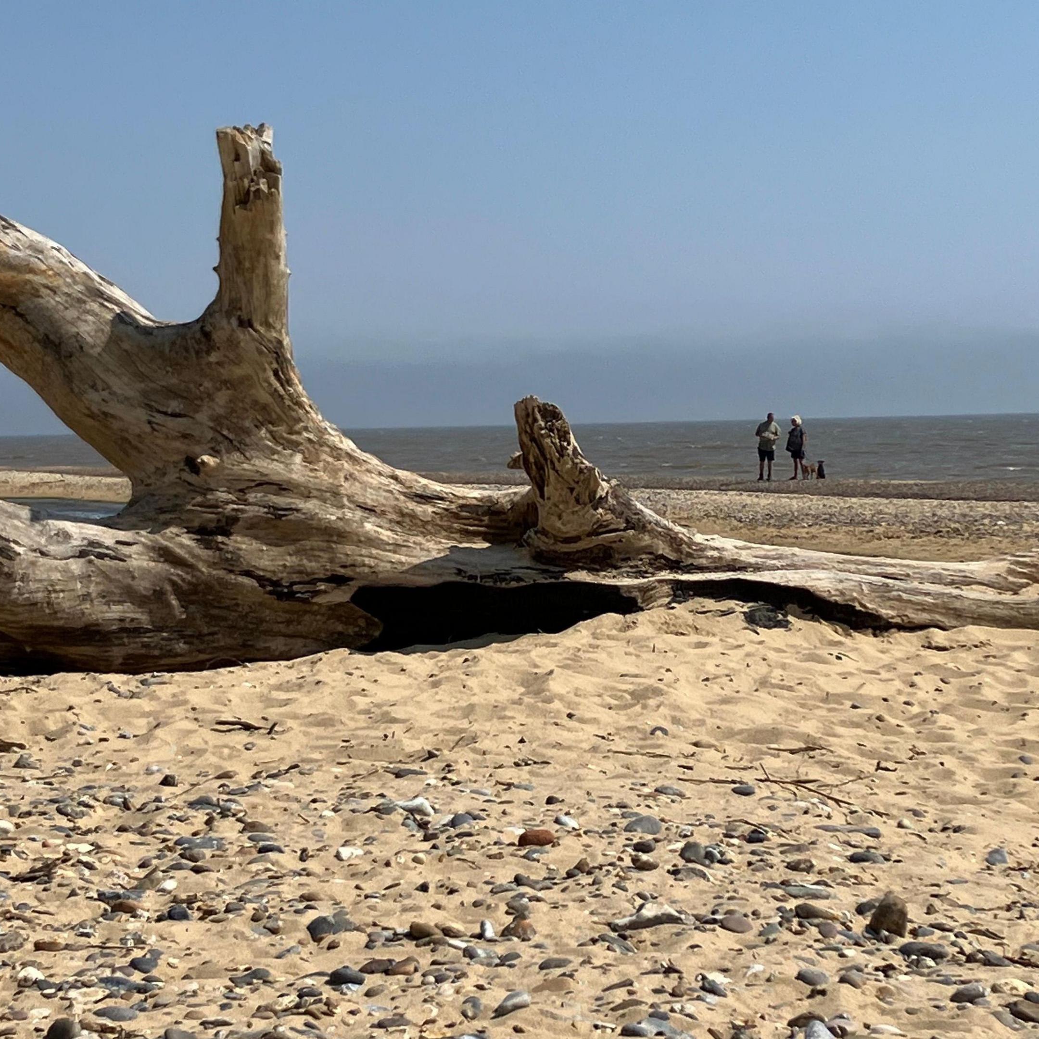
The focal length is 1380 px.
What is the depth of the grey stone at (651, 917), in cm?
409.0
